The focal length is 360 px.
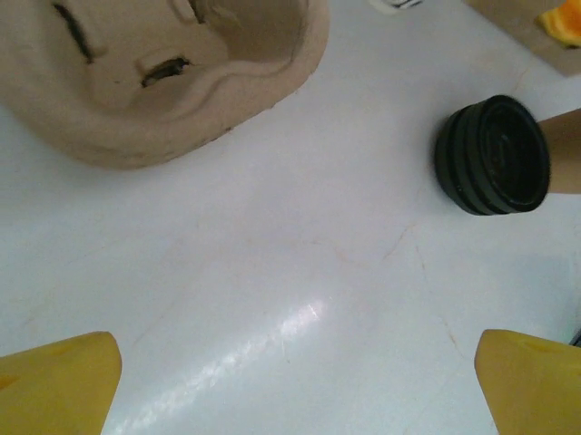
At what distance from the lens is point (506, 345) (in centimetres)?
8.2

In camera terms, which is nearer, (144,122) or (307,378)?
(144,122)

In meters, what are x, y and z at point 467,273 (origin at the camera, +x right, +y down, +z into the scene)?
(0.154, 0.049, 0.309)

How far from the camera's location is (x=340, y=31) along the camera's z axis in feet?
0.780

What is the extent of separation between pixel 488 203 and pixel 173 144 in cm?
24.1

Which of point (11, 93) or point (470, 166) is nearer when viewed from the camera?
point (11, 93)

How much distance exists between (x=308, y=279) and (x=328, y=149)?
84 mm

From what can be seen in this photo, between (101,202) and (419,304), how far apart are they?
0.232m

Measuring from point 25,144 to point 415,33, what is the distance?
0.883 feet

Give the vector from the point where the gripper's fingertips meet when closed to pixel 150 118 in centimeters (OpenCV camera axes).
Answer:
(-3.9, -6.1, 0.2)

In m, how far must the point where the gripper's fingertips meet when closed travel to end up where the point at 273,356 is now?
0.127

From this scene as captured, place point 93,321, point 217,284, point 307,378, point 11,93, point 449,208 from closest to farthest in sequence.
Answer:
1. point 11,93
2. point 93,321
3. point 217,284
4. point 307,378
5. point 449,208

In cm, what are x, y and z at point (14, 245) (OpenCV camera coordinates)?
(-11.6, 1.2, 14.8)

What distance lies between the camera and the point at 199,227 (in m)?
0.188

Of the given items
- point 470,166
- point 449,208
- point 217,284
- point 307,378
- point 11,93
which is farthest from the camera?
point 449,208

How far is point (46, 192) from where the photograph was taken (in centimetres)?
15.4

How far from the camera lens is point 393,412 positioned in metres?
0.262

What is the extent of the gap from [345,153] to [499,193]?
0.113 metres

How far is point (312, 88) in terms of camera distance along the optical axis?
22.6 cm

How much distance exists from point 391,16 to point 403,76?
0.145 ft

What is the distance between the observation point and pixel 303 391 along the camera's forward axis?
22.2cm

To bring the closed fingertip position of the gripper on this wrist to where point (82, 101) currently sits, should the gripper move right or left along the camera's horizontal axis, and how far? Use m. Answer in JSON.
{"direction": "left", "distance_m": 0.057}

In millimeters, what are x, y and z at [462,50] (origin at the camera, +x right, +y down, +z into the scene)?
(149, -145, 308)

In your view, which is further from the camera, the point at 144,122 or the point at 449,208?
the point at 449,208

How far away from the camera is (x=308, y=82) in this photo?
0.736 ft

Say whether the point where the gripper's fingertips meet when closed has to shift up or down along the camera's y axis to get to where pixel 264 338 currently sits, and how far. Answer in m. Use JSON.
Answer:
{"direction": "down", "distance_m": 0.036}

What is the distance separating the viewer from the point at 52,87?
0.092 m
